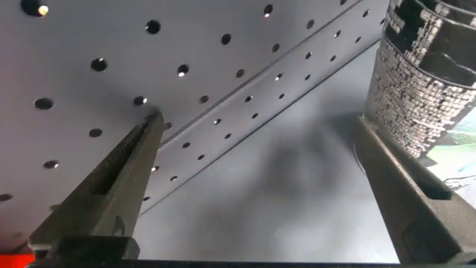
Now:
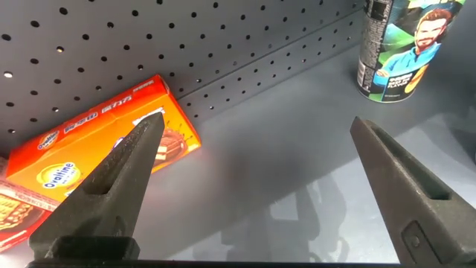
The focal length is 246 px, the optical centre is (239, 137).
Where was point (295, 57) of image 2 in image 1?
[264, 101]
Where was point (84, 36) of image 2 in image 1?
out of view
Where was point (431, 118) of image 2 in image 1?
out of view
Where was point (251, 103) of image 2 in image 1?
[193, 195]
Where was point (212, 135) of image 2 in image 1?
out of view
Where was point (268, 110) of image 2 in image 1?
[227, 213]
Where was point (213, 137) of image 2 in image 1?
out of view
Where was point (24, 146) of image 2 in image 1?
out of view
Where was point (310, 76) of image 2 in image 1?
[296, 122]
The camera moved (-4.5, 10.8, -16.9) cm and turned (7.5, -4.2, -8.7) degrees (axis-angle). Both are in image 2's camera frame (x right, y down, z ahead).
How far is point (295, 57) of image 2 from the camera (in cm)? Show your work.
Match in image 1: (264, 101)
Lens distortion: small
With the camera's turn undone = (264, 101) rotated by (-7.5, 4.2, 8.7) degrees = (285, 139)
Disparity in y = 139 − 57 = 82 px
Pixels from centre = 139 − 137 = 2 px
Depth = (focal length × move down − pixels from centre × move ahead) ÷ disparity = (246 × 10.8 − 2 × (-16.9)) ÷ 82 = (2656.8 − (-33.8)) ÷ 82 = 2690.6 ÷ 82 = 32.8 cm
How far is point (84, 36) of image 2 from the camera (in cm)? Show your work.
Match in image 1: out of view, so can't triangulate
Depth ≈ 20.6 cm
